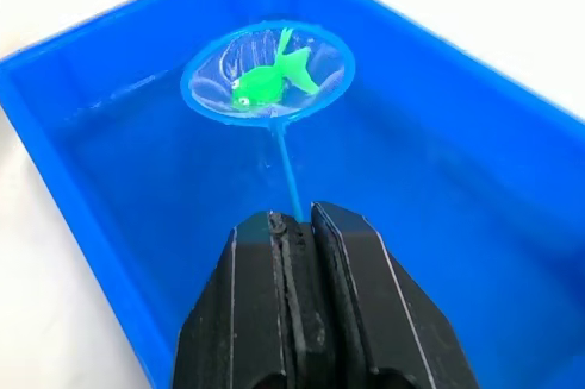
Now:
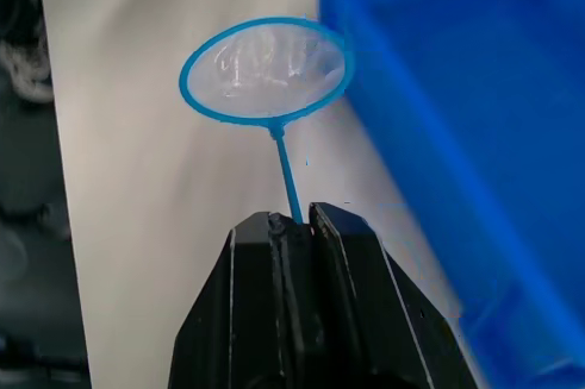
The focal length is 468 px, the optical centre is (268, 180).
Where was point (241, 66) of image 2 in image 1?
out of view
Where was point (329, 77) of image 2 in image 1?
moved
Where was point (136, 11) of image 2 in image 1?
out of view
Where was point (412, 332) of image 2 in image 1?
on the gripper
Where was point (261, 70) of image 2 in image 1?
out of view
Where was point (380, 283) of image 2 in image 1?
on the gripper
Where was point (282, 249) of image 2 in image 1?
on the gripper
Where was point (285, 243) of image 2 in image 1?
on the gripper
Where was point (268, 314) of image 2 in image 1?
on the gripper
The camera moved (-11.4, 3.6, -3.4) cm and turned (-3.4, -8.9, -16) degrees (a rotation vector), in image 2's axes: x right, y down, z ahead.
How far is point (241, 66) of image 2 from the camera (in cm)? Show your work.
Match in image 1: out of view, so can't triangulate
Estimated depth ≈ 20.6 cm
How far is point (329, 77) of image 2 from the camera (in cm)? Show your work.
Match in image 1: it moved, so can't triangulate
Estimated depth ≈ 19.5 cm
